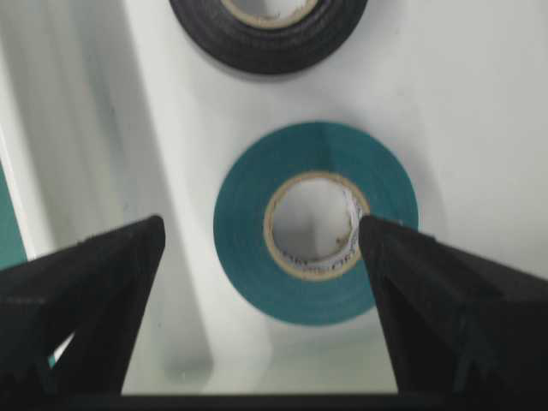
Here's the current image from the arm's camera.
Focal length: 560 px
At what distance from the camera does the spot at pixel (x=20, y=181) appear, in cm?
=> approximately 15.7 centimeters
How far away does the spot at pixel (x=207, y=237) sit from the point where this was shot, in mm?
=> approximately 205 millimeters
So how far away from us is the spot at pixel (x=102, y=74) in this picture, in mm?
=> approximately 195 millimeters
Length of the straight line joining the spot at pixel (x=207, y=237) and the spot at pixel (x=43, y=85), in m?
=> approximately 0.076 meters
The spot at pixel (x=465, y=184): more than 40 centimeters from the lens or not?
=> no
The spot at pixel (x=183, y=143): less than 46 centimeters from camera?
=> yes
